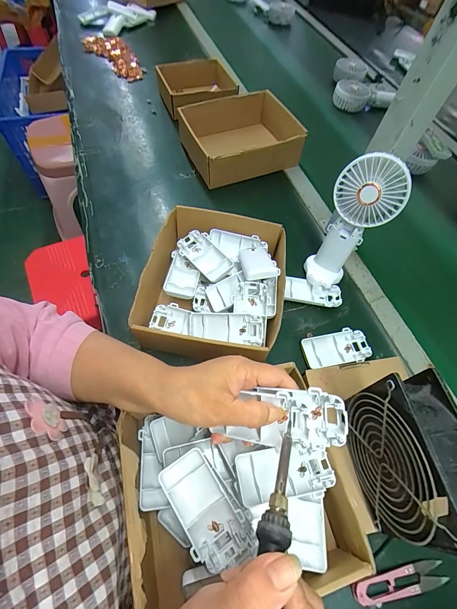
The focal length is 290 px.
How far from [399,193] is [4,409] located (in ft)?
1.489

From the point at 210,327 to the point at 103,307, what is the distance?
0.171 meters

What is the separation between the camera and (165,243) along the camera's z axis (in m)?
0.435

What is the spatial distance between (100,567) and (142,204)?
50.5 centimetres

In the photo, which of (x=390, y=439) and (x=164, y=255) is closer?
(x=390, y=439)

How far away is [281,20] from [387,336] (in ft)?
3.853

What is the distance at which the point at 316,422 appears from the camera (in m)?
0.255

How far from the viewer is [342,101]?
2.399 ft

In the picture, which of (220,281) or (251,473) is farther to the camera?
(220,281)

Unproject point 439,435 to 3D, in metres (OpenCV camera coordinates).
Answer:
(0.155, 0.096, 0.211)

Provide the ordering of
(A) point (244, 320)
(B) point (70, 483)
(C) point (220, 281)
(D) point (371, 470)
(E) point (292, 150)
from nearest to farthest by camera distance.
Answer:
(B) point (70, 483) → (D) point (371, 470) → (A) point (244, 320) → (C) point (220, 281) → (E) point (292, 150)

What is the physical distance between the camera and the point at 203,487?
27.8cm

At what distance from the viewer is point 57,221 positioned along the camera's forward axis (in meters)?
1.168

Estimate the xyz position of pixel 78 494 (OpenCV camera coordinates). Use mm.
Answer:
(-120, 152, 231)

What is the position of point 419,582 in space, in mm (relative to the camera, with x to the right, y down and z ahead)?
(197, 288, 298)

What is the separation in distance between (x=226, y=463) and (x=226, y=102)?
2.189ft

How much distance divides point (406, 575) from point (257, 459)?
201mm

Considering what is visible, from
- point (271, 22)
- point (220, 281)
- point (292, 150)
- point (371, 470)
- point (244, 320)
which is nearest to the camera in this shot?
point (371, 470)

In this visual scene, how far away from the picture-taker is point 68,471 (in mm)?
229

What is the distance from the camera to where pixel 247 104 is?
2.046 ft

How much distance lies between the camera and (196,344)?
0.342 metres

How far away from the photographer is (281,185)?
1.905 ft

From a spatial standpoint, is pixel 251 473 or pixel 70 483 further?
pixel 251 473
